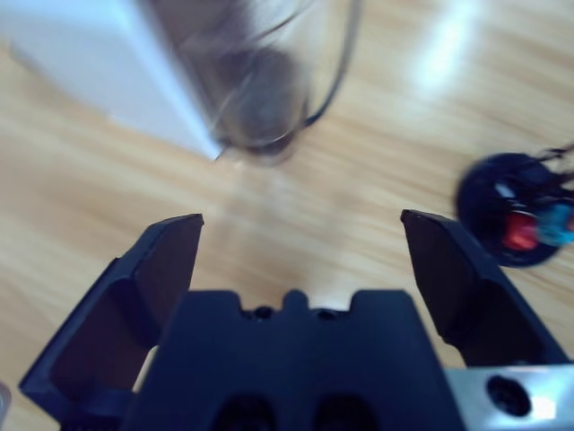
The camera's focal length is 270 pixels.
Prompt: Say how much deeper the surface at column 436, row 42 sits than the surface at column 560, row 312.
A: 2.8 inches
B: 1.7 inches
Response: B

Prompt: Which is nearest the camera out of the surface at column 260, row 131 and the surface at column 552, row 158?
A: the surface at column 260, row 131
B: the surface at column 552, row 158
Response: A

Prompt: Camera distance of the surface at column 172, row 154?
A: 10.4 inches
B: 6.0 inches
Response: A

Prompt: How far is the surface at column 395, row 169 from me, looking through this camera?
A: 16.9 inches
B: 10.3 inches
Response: B

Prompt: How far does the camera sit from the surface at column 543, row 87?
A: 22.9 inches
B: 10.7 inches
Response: B

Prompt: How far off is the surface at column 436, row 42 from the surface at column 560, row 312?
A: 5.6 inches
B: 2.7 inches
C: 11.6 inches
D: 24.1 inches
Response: C

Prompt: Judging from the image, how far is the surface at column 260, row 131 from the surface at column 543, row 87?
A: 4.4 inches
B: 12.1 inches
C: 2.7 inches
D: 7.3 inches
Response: B

